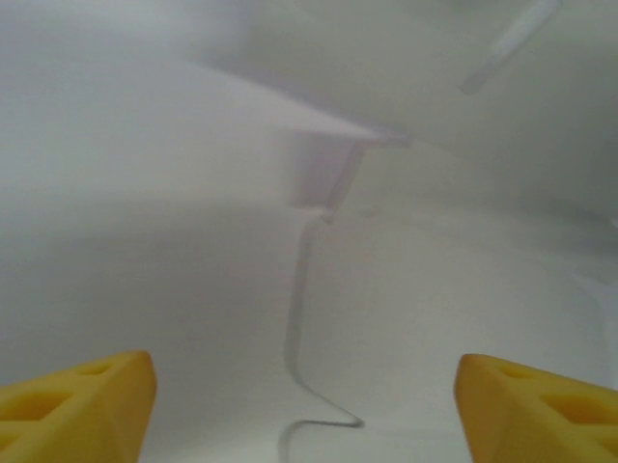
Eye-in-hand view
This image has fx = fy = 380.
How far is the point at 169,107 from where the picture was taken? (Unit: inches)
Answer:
~6.2 inches
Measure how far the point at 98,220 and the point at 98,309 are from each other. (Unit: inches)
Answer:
~1.3 inches
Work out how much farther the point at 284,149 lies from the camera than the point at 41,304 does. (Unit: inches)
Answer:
~2.1 inches
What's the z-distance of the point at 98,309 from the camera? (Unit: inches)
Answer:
~5.1 inches
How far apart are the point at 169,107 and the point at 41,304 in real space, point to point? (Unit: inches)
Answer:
~3.5 inches
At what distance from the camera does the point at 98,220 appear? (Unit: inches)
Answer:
~5.4 inches
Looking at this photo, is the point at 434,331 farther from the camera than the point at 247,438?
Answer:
Yes
